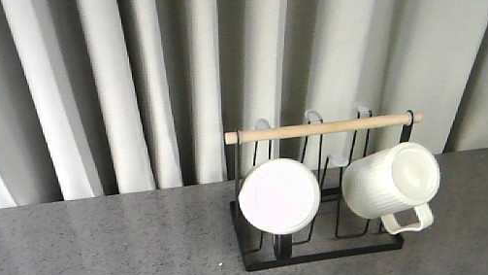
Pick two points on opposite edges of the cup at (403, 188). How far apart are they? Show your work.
Physical size ~ 11.9 cm
Opposite edges: (352, 209), (438, 175)
Apparent size = sqrt((438 - 352)**2 + (209 - 175)**2) = 92 px
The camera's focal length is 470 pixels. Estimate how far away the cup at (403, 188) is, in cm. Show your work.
Distance from the camera = focal length * physical size / apparent size = 470 * 11.9 / 92 = 60.8 cm
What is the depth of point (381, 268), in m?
0.659
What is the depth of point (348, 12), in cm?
62.8
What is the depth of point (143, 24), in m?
0.587
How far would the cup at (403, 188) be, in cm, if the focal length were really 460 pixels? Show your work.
Distance from the camera = focal length * physical size / apparent size = 460 * 11.9 / 92 = 59.5 cm
